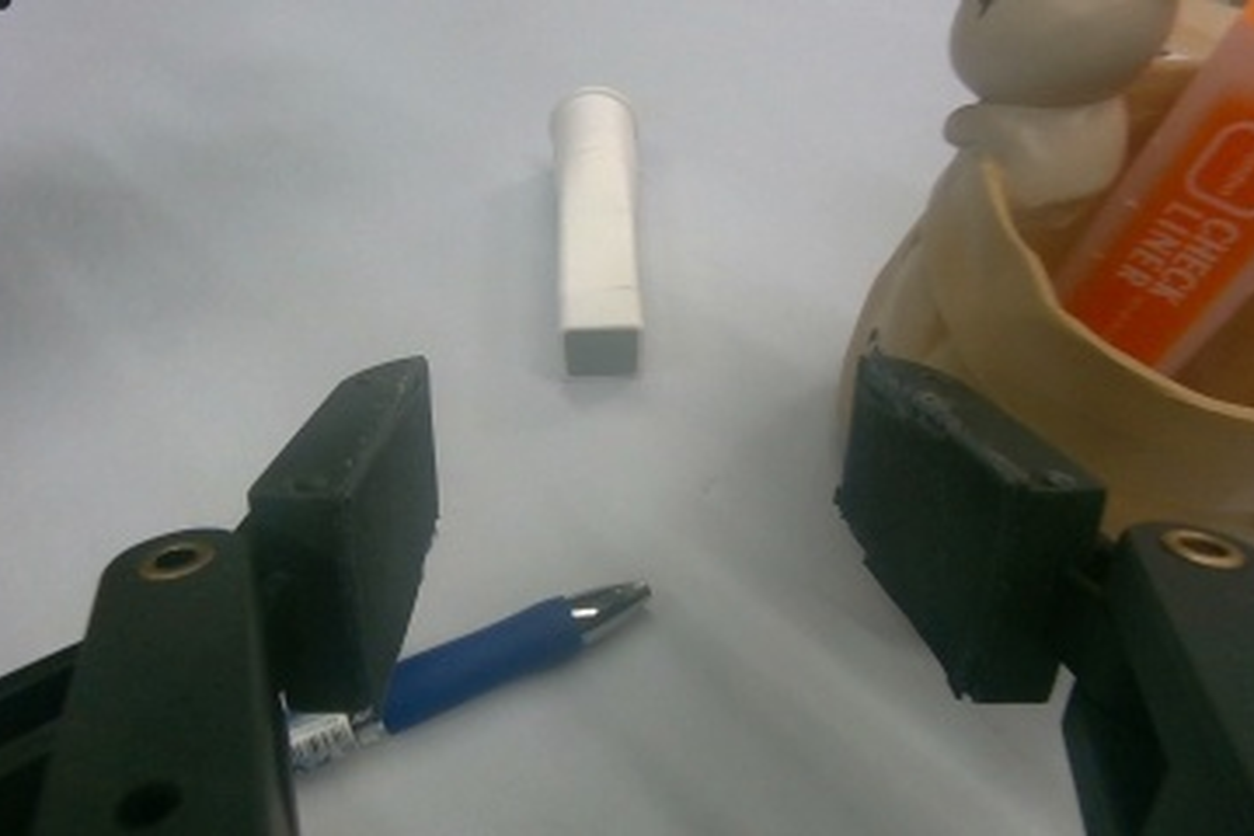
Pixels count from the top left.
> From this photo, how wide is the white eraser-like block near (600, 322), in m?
About 0.018 metres
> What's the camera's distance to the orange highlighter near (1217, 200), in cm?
About 11.5 centimetres
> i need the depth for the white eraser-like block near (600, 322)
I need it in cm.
About 17.1 centimetres
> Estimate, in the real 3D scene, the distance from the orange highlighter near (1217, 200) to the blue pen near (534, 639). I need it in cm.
About 13.1 centimetres
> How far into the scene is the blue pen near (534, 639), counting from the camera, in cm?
About 13.8 centimetres
